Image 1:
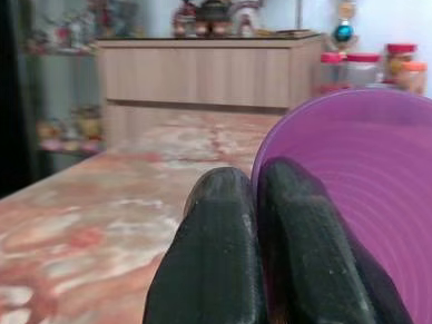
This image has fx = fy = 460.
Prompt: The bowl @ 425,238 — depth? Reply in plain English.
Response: From where the picture was taken, the bowl @ 425,238 is about 12.6 centimeters away.

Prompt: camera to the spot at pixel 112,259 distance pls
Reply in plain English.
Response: From the viewpoint of this photo, the spot at pixel 112,259 is 39.7 centimeters away.

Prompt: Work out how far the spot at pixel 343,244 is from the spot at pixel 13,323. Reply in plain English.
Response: From the spot at pixel 343,244 to the spot at pixel 13,323 it is 30.4 centimeters.

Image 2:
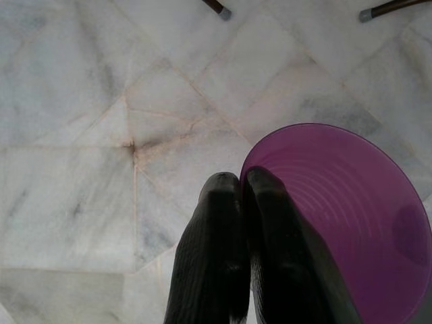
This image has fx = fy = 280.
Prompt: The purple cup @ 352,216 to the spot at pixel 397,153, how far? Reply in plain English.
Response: The vector from the purple cup @ 352,216 to the spot at pixel 397,153 has a length of 60.2 centimeters.

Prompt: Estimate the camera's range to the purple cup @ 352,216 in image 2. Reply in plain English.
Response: The purple cup @ 352,216 in image 2 lies at roughly 12.5 centimeters from the camera.

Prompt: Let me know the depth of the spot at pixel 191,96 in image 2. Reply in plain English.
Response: The depth of the spot at pixel 191,96 in image 2 is 68.6 centimeters.

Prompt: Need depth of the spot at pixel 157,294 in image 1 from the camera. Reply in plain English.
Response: The image puts the spot at pixel 157,294 in image 1 at a depth of 6.3 centimeters.

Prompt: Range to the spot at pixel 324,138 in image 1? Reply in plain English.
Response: The spot at pixel 324,138 in image 1 has a depth from the camera of 12.5 centimeters.

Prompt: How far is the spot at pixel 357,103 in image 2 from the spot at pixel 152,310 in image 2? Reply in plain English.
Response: A string stretched from the spot at pixel 357,103 in image 2 to the spot at pixel 152,310 in image 2 would measure 68.9 centimeters.

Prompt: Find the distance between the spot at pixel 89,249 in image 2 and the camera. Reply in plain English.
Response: Seen from the camera, the spot at pixel 89,249 in image 2 lies at a depth of 68.9 centimeters.

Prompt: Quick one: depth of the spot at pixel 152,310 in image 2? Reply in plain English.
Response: The estimated depth of the spot at pixel 152,310 in image 2 from the camera is 65.4 centimeters.

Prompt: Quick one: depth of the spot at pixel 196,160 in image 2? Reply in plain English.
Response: The spot at pixel 196,160 in image 2 lies at roughly 67.1 centimeters from the camera.

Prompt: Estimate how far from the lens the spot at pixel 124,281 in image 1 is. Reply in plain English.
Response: The image puts the spot at pixel 124,281 in image 1 at a depth of 36.6 centimeters.

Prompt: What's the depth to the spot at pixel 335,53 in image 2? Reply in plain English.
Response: From the lens, the spot at pixel 335,53 in image 2 is about 65.0 centimeters away.

